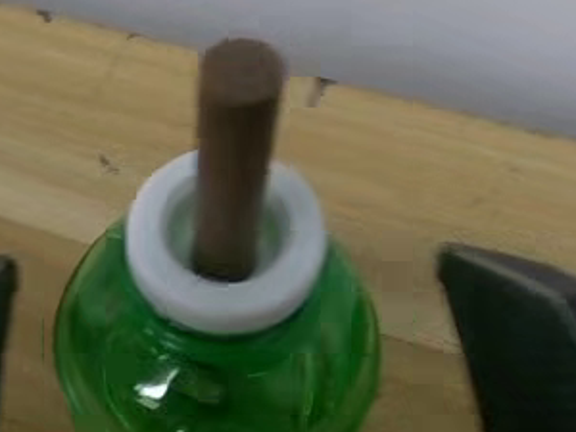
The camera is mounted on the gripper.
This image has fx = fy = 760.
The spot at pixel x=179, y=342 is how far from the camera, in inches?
3.5 in.
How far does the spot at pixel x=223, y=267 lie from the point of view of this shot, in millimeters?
85 mm.
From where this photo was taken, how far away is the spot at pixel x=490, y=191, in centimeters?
17.4 cm.
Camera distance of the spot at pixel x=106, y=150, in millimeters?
169 mm.
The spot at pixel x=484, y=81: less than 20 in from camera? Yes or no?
Yes.
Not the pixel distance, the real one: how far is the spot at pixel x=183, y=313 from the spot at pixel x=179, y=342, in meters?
0.007 m.
